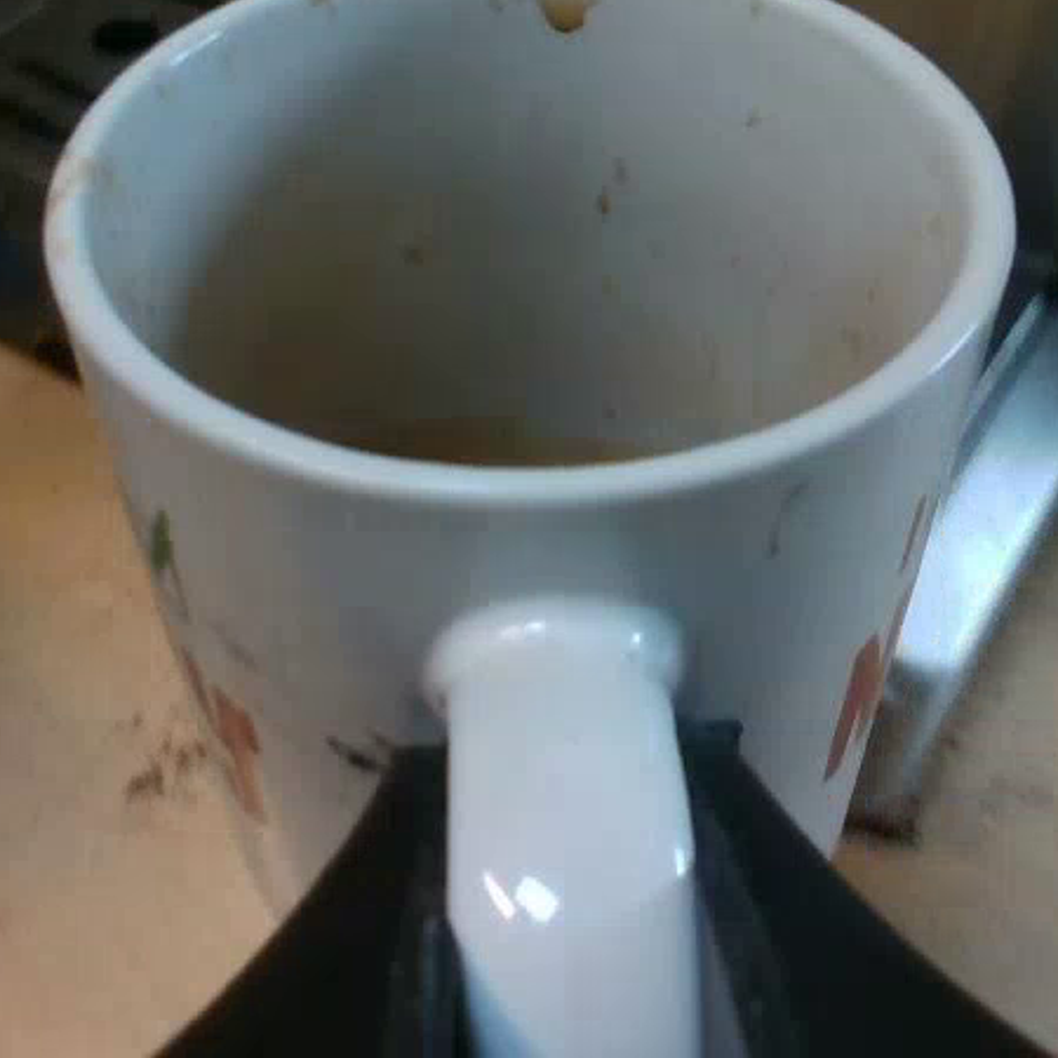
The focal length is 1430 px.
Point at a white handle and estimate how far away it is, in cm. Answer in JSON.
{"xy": [570, 835], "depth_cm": 9.2}
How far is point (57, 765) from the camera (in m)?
0.341
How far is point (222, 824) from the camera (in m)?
0.330
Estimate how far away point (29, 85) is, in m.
0.407
